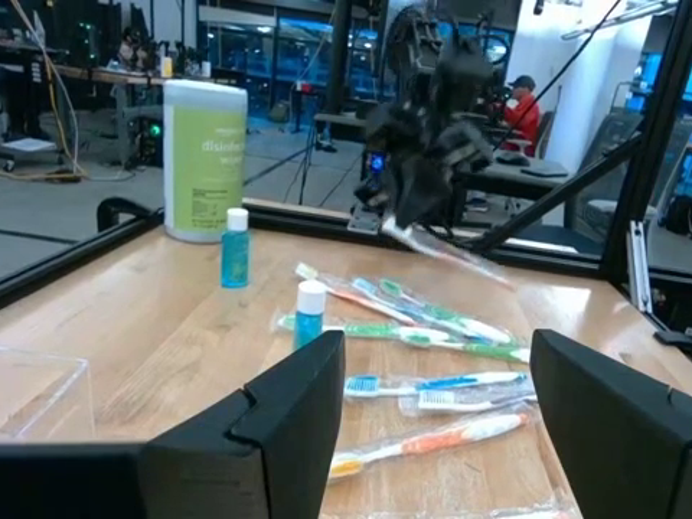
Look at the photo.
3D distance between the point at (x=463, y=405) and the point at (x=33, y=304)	417 millimeters
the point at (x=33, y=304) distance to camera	480 millimeters
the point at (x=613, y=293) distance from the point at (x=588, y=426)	700 millimeters
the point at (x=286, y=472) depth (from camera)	69 millimeters
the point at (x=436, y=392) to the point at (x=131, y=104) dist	5042 millimeters
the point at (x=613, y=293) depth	672 millimeters
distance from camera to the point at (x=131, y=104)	4687 millimeters
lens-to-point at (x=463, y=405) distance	379 millimeters
